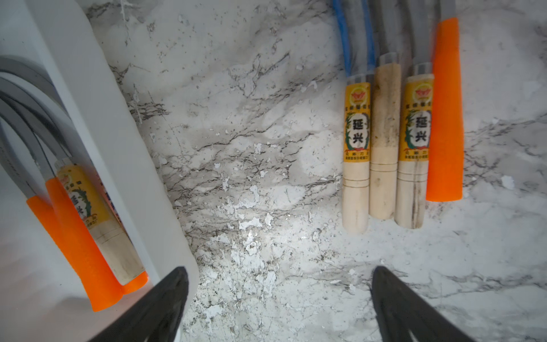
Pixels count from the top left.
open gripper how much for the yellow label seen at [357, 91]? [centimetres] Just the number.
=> 2.1
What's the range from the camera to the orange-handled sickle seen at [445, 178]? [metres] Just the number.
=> 0.171
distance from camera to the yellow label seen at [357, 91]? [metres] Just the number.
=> 0.164
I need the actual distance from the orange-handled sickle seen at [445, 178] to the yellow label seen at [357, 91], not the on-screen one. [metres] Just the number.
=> 0.107
